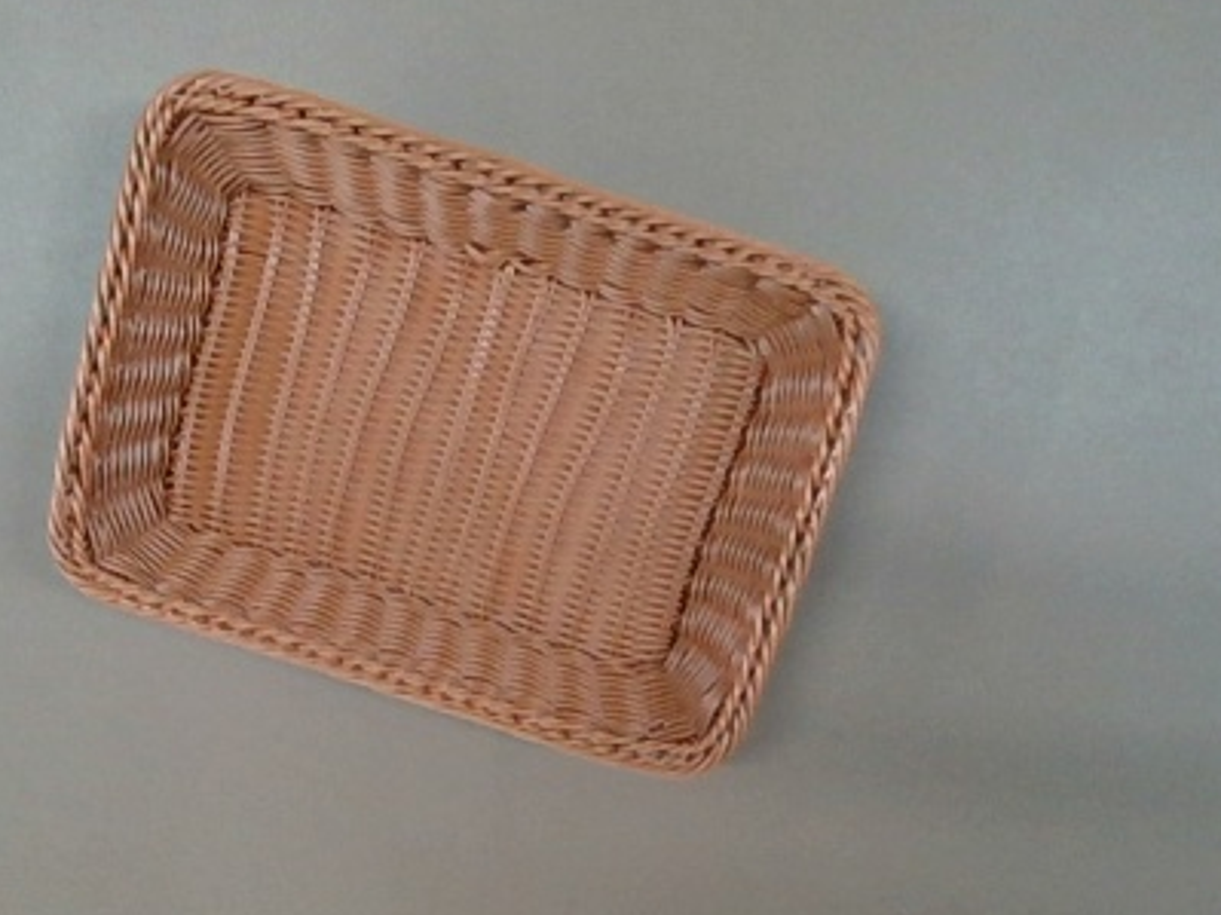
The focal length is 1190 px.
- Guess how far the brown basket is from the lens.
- From where the picture was taken, the brown basket is about 602mm away.
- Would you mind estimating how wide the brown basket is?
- Width-wise, the brown basket comes in at 344mm.
